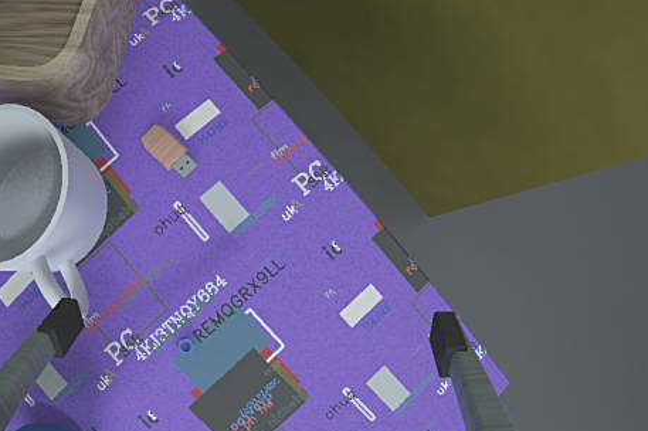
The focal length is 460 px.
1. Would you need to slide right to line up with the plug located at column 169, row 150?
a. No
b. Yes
a.
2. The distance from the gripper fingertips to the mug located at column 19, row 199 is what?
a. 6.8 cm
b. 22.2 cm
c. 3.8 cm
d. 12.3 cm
b.
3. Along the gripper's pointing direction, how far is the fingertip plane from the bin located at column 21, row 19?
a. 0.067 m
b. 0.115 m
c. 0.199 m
c.
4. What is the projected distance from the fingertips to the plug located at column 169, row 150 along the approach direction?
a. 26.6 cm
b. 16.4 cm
b.
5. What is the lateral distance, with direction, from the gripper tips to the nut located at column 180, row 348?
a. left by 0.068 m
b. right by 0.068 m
a.
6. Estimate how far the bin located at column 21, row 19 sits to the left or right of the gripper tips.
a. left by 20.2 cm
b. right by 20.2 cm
a.
